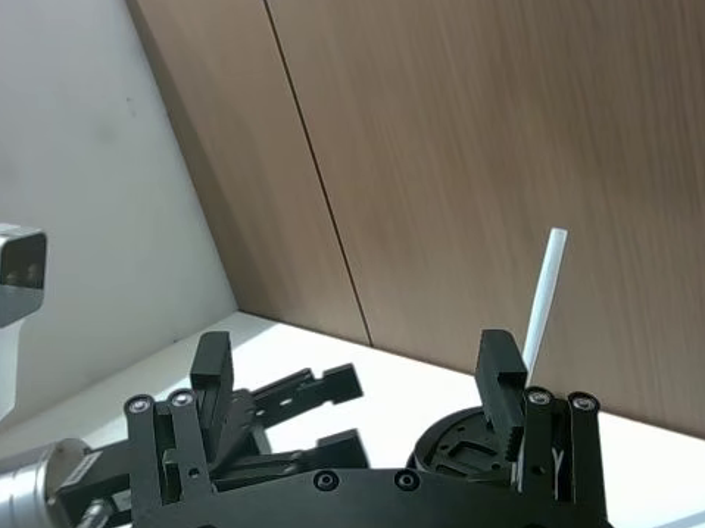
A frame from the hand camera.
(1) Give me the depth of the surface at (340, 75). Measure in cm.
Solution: 54.9
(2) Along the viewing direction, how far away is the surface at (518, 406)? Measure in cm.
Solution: 15.6
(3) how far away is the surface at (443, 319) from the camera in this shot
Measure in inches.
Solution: 22.8
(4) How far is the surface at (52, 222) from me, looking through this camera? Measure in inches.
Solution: 32.8
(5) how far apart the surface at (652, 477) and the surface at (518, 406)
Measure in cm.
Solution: 29.8
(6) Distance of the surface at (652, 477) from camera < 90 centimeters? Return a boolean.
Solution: True
